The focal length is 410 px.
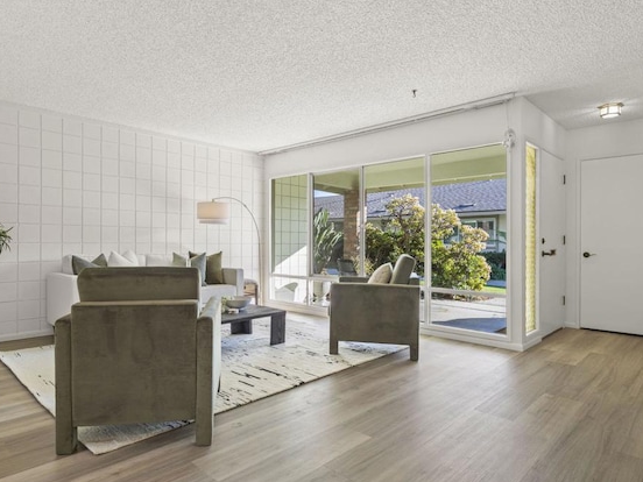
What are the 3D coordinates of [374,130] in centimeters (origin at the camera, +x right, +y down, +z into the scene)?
(68, -142, 536)

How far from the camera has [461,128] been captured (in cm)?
462

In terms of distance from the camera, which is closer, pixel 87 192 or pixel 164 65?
pixel 164 65

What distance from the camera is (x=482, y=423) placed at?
2446mm

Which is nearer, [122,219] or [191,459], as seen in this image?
[191,459]

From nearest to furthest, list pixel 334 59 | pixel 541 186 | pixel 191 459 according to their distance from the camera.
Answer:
pixel 191 459
pixel 334 59
pixel 541 186

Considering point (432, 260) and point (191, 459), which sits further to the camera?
point (432, 260)

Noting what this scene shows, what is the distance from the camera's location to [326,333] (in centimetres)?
471

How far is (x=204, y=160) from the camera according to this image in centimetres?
605

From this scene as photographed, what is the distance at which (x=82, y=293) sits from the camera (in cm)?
201

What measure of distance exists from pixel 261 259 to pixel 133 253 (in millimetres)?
2252

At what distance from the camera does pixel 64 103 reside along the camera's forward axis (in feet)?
13.9

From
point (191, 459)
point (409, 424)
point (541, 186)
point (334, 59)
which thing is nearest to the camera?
point (191, 459)

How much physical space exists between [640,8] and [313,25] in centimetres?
199

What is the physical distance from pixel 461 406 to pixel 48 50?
3905mm

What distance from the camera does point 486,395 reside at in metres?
2.91

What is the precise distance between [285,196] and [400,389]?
4.23 m

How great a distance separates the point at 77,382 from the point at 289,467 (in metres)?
1.11

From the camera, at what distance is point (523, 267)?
4204 millimetres

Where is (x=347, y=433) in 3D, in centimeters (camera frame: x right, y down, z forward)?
(14, 106, 226)

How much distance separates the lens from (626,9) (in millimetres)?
2609

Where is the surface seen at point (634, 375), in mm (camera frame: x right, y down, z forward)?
(2528, 1090, 3447)

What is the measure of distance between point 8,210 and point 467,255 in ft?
16.4
